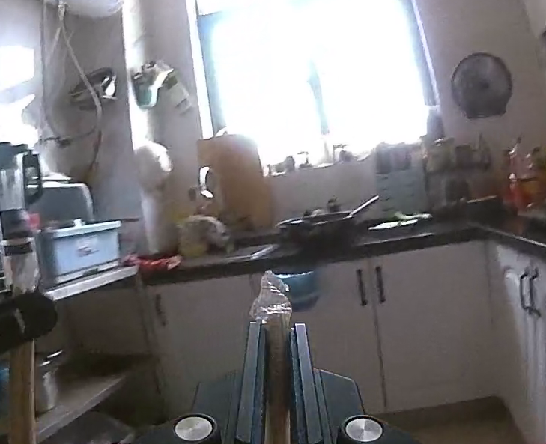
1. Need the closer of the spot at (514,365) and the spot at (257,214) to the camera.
The spot at (514,365)
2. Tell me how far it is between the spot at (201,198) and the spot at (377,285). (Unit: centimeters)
79cm
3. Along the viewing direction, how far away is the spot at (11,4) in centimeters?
156cm
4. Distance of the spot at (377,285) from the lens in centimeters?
153cm
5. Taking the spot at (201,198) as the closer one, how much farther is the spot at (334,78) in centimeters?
32cm
